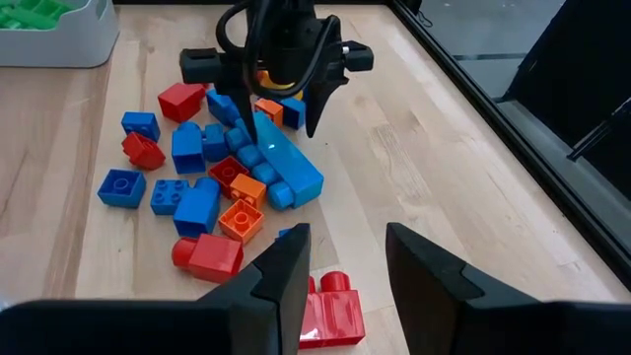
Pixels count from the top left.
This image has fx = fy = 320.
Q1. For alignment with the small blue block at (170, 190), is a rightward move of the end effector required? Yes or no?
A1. no

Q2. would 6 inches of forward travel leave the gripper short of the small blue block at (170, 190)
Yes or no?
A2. yes

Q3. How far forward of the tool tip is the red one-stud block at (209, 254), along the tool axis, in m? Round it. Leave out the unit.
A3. 0.14

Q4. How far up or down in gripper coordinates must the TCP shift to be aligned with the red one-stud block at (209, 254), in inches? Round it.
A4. 4 down

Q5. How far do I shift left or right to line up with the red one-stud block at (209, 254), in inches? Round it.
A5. 4 left

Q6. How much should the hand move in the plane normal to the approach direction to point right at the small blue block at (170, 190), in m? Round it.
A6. 0.16 left; 0.07 down

